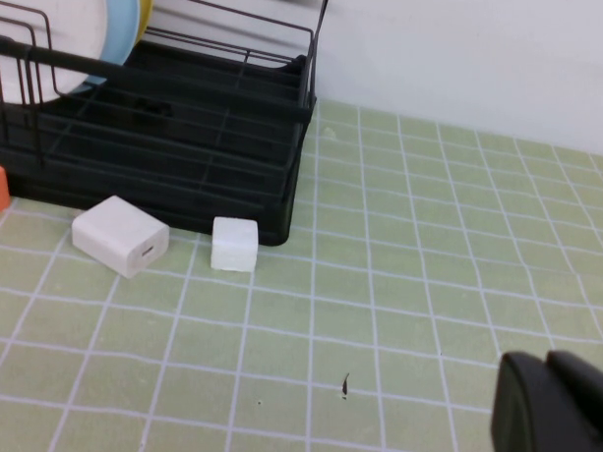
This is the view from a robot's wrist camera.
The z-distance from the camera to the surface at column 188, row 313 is 44.1 cm.
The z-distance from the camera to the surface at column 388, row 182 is 63.0 cm.
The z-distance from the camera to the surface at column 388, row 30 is 68.8 cm.
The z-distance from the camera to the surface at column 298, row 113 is 43.6 cm.
